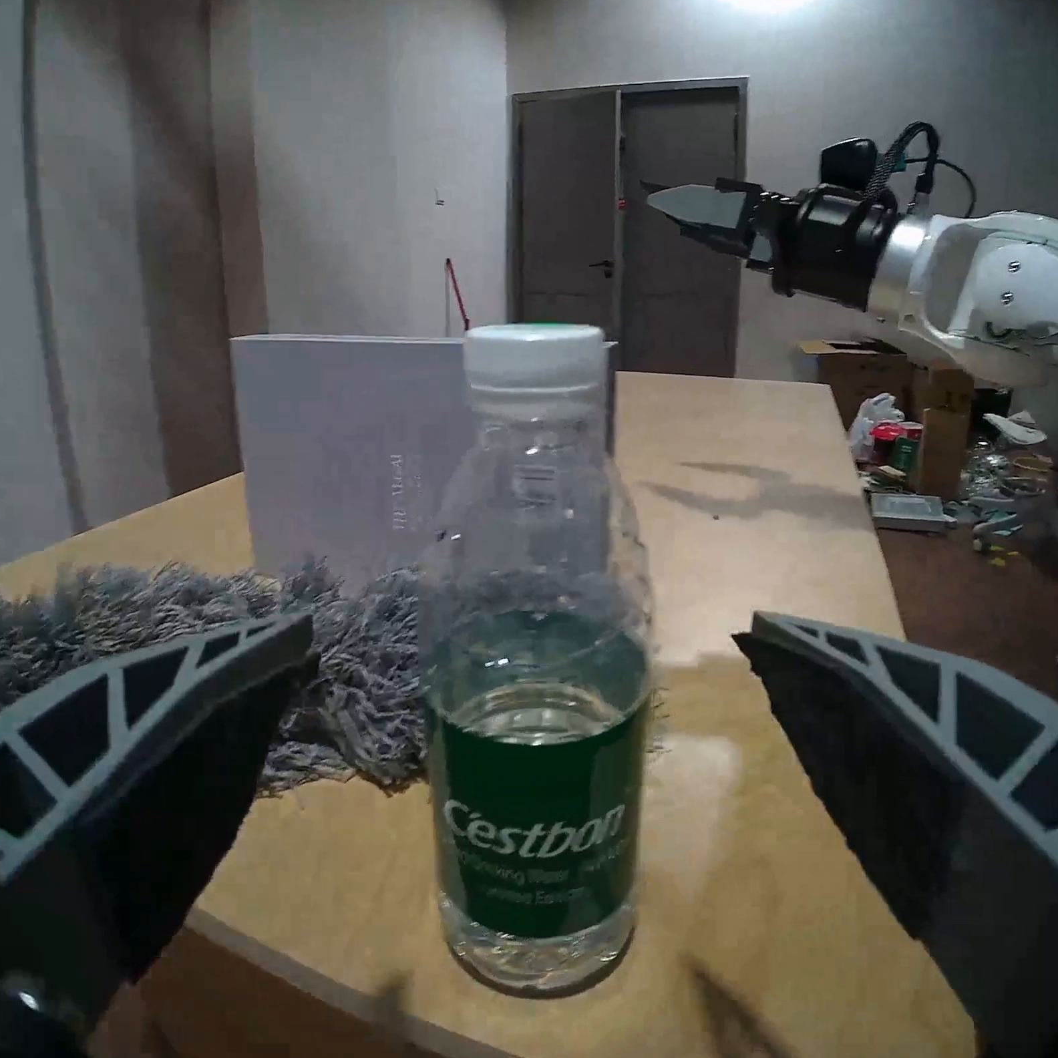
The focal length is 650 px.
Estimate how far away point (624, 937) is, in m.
0.176
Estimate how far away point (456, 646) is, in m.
0.147
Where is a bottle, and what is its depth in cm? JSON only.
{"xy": [536, 602], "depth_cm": 14.3}
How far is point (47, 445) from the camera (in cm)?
142.5
